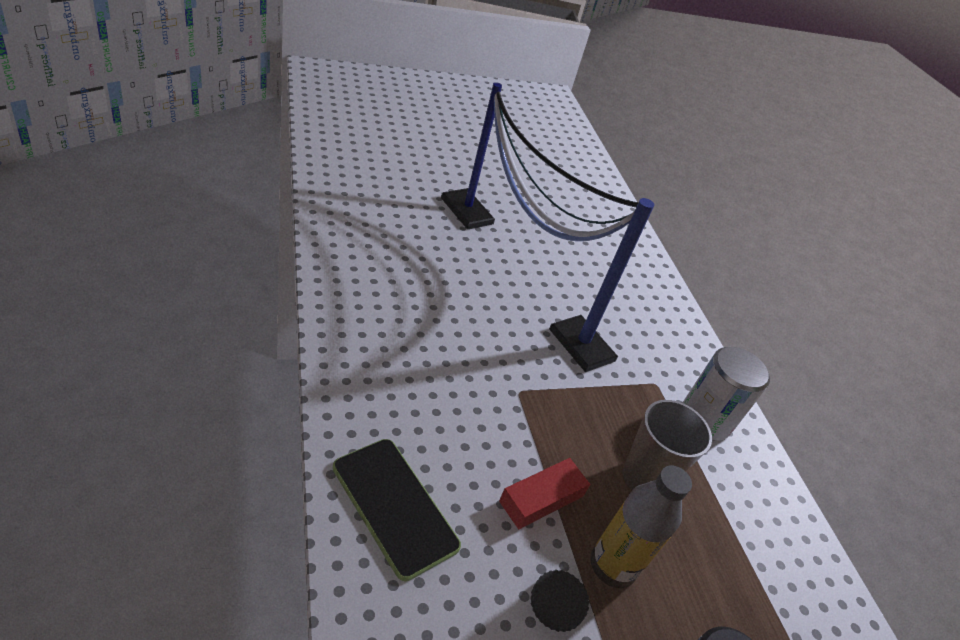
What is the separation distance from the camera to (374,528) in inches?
28.25

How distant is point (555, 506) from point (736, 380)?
0.896ft

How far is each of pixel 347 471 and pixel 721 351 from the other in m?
0.481

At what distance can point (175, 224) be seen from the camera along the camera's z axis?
7.828ft

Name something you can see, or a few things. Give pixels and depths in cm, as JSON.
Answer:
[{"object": "block", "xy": [543, 493], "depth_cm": 76.7}, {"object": "phone", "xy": [396, 509], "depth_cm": 73.8}]

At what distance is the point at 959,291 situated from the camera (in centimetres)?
318.0

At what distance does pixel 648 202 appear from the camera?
82.2 centimetres

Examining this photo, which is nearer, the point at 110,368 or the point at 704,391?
the point at 704,391

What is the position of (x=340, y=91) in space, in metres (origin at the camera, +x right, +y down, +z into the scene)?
(-0.274, -0.449, 1.364)

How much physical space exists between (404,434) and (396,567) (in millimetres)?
169

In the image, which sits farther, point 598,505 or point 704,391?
point 704,391

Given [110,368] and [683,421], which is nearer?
[683,421]

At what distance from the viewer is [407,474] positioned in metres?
0.771

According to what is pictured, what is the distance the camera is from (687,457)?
29.50 inches

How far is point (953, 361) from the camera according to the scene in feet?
9.127

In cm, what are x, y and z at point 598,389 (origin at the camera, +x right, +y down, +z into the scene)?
(16.0, 9.4, 93.6)

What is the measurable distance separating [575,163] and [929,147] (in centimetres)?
405.7

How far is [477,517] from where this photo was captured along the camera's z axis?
0.761 m
